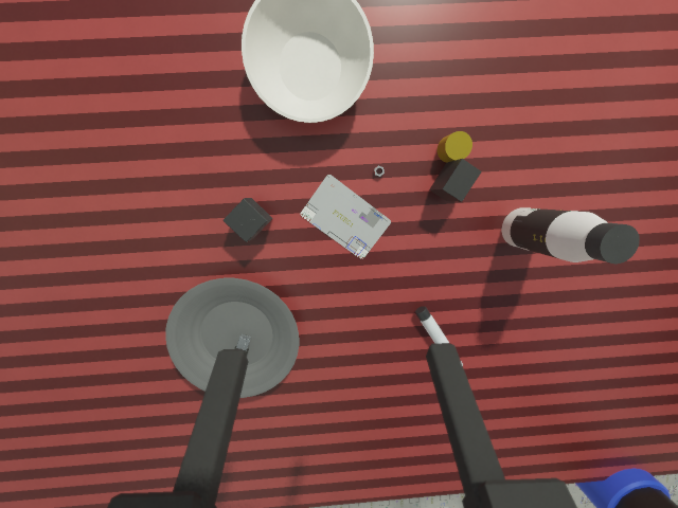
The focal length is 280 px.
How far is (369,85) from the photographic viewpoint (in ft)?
0.921

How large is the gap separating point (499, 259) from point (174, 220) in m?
0.364

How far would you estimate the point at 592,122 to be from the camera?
0.297m

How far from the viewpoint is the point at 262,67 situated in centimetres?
25.9

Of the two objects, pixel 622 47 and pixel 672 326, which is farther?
pixel 672 326

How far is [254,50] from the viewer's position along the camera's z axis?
0.251 metres

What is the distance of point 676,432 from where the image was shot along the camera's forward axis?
387 mm

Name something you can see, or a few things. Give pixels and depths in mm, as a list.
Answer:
- plug [244, 343]: 316 mm
- plate [222, 326]: 323 mm
- bowl [307, 55]: 269 mm
- cylinder [455, 146]: 276 mm
- bottle [570, 235]: 232 mm
- block [247, 219]: 273 mm

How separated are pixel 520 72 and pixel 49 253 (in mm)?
527

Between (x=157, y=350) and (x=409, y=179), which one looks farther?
(x=157, y=350)

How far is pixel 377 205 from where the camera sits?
1.003 feet

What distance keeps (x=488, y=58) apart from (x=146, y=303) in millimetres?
445

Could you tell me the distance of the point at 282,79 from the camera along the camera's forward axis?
27.3cm

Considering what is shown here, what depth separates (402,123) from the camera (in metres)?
0.289

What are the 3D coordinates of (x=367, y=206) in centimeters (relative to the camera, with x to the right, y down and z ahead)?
(3.0, -5.1, 30.5)

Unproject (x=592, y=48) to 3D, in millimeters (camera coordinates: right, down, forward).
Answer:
(254, -207, 282)

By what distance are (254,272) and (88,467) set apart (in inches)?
13.42

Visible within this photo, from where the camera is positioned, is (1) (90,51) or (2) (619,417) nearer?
(1) (90,51)
